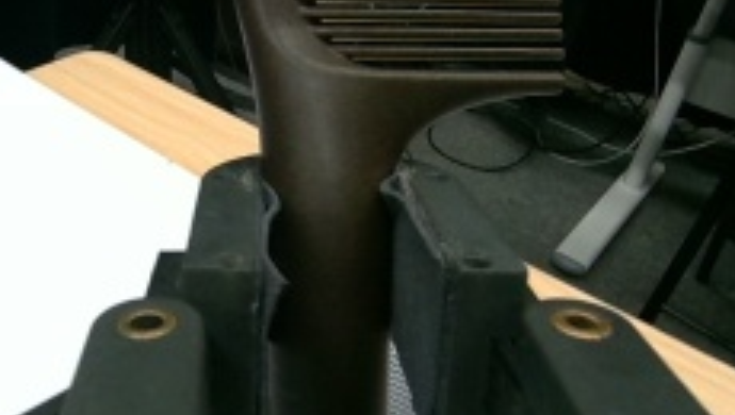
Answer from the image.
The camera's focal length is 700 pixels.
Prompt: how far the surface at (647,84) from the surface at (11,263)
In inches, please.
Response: about 69.0 in

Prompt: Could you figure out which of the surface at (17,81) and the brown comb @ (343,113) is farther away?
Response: the surface at (17,81)

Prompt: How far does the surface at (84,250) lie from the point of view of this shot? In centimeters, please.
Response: about 36.5 cm

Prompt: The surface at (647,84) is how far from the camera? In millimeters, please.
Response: about 1830 mm

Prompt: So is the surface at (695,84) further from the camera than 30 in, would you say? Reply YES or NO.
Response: YES

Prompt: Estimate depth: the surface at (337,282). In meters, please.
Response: about 0.094 m

